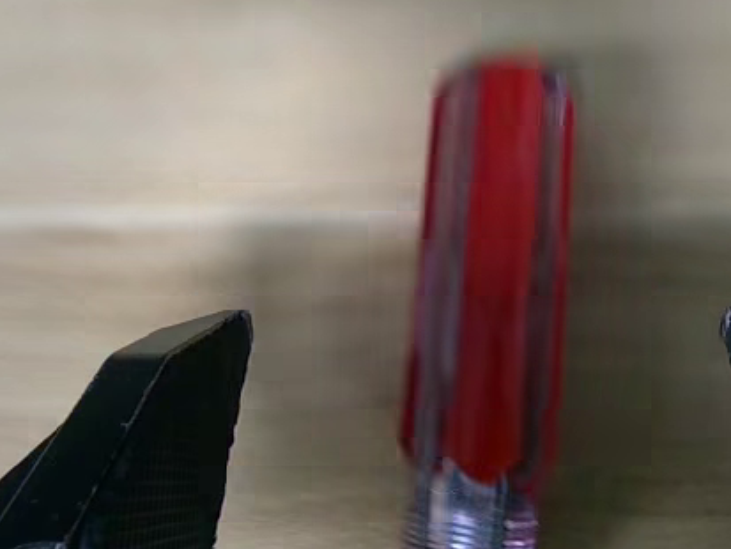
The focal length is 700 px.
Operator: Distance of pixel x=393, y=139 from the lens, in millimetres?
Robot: Approximately 124 mm.
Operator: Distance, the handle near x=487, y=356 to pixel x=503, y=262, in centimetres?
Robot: I get 1.4 cm.
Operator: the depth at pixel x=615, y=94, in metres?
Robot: 0.121 m from the camera.
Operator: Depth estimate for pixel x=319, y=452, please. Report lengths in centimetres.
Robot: About 11.4 cm from the camera.
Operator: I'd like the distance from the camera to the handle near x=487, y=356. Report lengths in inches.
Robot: I'd estimate 3.9 in.
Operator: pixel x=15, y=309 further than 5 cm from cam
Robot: Yes.
